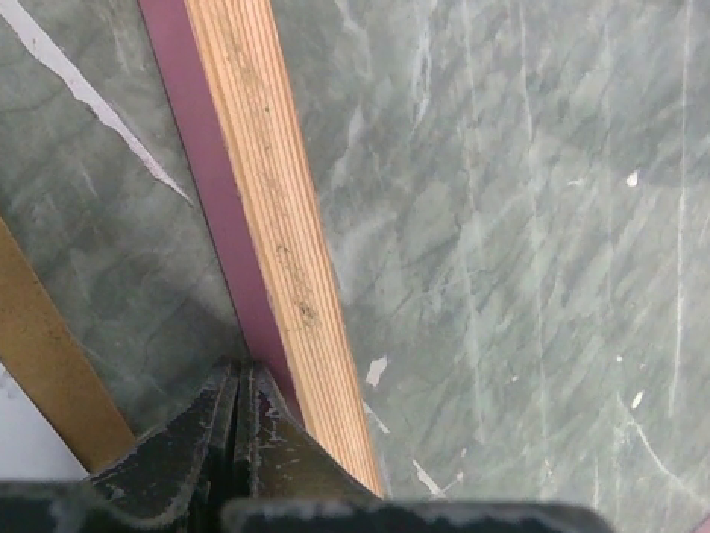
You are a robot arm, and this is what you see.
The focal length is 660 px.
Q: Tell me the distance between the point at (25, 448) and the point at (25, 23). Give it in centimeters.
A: They're about 7.8 cm apart.
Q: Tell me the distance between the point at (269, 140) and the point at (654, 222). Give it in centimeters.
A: They're about 16.7 cm apart.
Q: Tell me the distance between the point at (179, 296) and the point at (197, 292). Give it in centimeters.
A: They're about 0.4 cm apart.
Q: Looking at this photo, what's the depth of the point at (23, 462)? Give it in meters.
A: Depth: 0.119 m.
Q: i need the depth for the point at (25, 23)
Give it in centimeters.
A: 10.5 cm from the camera.
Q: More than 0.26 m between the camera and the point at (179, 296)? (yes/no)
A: No
